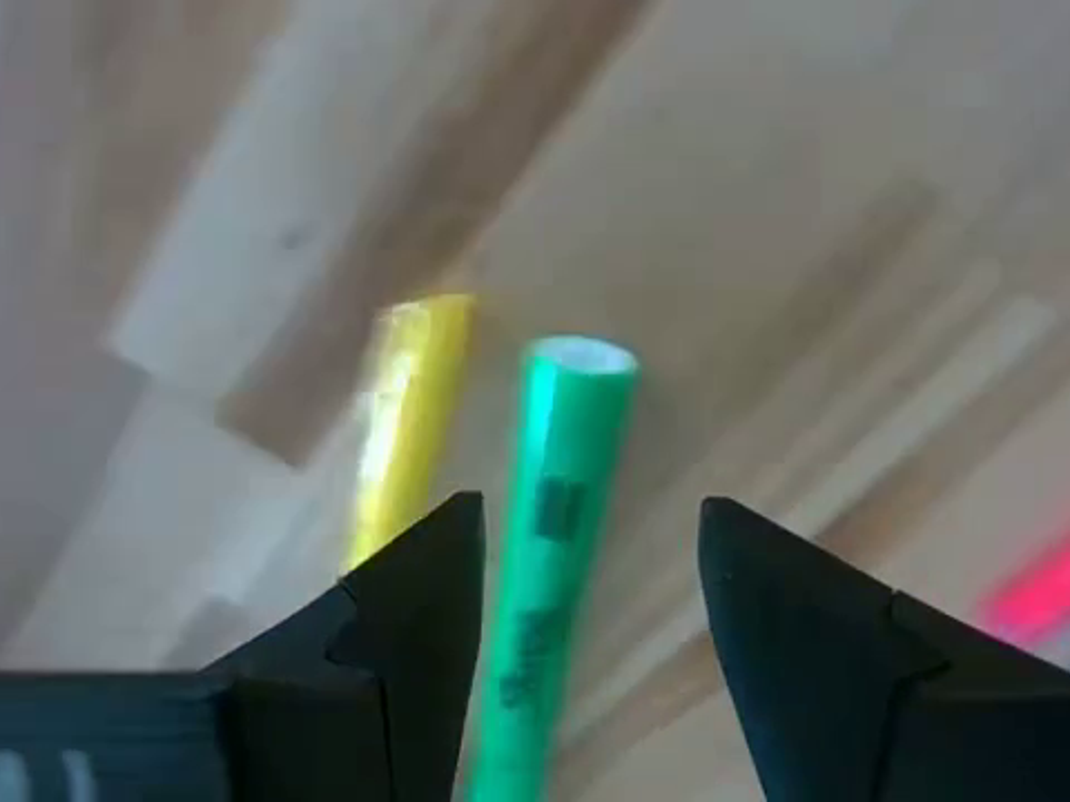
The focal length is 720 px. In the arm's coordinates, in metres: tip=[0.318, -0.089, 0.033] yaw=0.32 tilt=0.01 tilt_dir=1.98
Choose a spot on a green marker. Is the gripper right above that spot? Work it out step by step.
Green marker: at (582, 370)
Spot straight below the gripper: (598, 482)
Offset right in the image ~ -0.004 m
Offset up in the image ~ 0.021 m
Image right, in the arm's axes = (cos(yaw), sin(yaw)) = (cos(0.32), sin(0.32)) = (0.949, 0.315)
Image up, in the arm's axes = (-sin(yaw), cos(yaw)) = (-0.315, 0.949)
Move = offset right * image right + offset up * image up = -0.004 * (0.949, 0.315) + 0.021 * (-0.315, 0.949) = (-0.010, 0.019) m
Target = tip + move = (0.318, -0.089) + (-0.010, 0.019) = (0.308, -0.070) m
Distance to move = sqrt((-0.010)**2 + 0.019**2) = 0.021 m
Lined up (within 0.02 m)? 0.021 >= 0.02, so no
